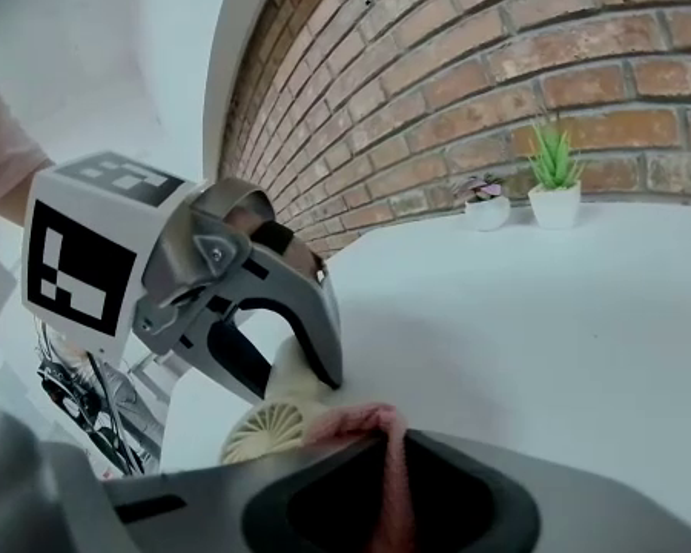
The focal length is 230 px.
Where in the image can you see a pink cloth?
(384, 512)

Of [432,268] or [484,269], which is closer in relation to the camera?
[484,269]

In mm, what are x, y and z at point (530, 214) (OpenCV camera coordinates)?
(252, -98, 260)

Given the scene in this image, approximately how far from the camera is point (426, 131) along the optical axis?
0.374m

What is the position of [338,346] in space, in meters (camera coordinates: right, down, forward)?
(-0.005, 0.046, 0.149)

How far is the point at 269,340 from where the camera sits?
32.6cm

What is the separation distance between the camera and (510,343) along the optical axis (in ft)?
0.391

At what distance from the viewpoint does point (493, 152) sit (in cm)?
30.0

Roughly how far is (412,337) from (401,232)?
0.333 metres

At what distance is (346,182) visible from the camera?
0.633 metres

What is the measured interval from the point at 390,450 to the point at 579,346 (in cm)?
12.3

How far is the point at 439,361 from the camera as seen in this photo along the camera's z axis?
0.140m

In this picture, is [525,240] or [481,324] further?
[525,240]

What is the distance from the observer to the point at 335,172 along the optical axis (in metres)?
0.646

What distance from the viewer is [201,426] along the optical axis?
0.221 metres

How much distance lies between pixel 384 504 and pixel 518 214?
0.371 meters

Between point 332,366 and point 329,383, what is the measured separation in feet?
0.065

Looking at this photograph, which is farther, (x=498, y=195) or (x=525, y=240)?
(x=498, y=195)
